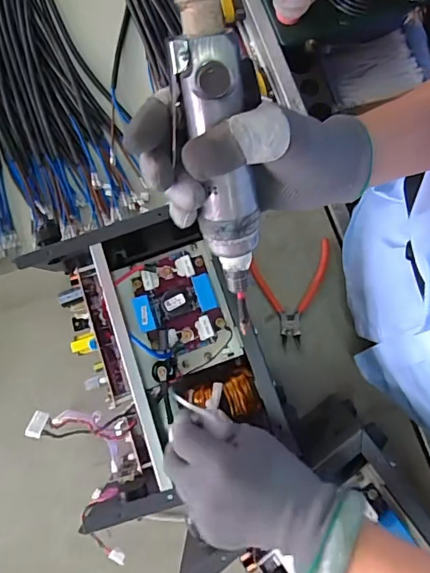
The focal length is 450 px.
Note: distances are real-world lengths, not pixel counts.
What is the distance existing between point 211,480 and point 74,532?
0.326 metres

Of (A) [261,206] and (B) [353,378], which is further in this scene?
(B) [353,378]

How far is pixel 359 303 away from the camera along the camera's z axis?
51.5 cm

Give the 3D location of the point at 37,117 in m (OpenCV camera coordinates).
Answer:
(-0.288, -0.282, 0.693)

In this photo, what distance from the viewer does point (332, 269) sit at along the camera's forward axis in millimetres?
578

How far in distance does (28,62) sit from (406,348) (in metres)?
0.706

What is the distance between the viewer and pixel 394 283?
1.411ft

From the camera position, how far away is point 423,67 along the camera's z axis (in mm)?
645

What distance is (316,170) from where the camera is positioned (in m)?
0.266

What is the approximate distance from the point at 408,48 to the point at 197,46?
61.6cm

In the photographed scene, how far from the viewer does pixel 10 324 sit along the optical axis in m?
0.612

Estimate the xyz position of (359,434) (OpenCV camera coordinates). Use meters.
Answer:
(0.135, 0.128, 0.452)

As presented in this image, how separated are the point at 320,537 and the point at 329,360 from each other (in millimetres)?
259

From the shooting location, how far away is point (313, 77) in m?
0.636

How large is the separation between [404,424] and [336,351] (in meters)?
0.113

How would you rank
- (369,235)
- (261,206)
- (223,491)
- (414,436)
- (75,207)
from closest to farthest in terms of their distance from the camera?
1. (261,206)
2. (223,491)
3. (369,235)
4. (414,436)
5. (75,207)

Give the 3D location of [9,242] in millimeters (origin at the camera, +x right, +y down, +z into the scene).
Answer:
(-311, -78, 683)

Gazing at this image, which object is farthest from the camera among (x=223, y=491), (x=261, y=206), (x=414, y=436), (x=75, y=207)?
(x=75, y=207)

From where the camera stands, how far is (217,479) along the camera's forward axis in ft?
1.206

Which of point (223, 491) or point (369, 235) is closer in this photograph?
point (223, 491)

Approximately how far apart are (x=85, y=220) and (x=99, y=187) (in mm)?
55

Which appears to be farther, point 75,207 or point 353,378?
point 75,207

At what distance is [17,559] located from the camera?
607 mm
